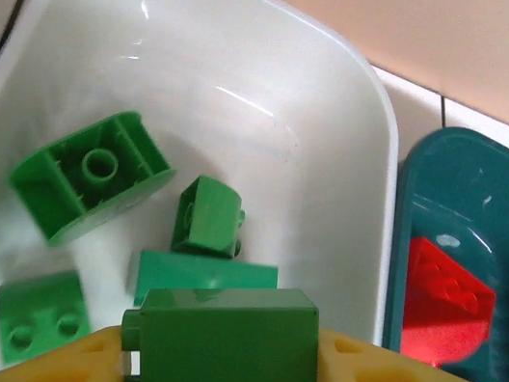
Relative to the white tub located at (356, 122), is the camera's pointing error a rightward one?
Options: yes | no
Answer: no
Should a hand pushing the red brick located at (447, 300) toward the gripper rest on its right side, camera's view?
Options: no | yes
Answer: yes
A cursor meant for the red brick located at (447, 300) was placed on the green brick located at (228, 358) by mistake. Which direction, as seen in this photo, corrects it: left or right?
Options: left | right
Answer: right
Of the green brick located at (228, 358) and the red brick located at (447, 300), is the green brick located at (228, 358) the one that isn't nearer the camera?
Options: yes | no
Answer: no
